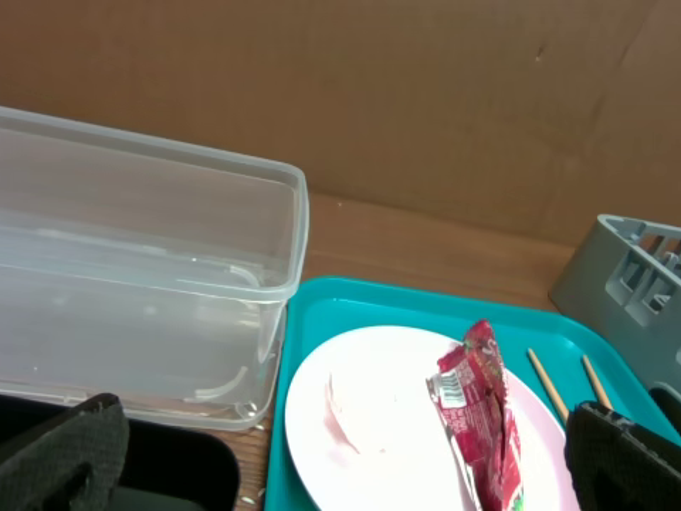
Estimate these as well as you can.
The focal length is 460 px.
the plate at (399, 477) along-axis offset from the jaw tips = 11 centimetres
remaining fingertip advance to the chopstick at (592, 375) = 24 centimetres
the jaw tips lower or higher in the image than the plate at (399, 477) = Higher
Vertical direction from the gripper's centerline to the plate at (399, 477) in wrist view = Down
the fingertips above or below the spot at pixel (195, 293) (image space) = Below
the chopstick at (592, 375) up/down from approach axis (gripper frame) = 19 centimetres down
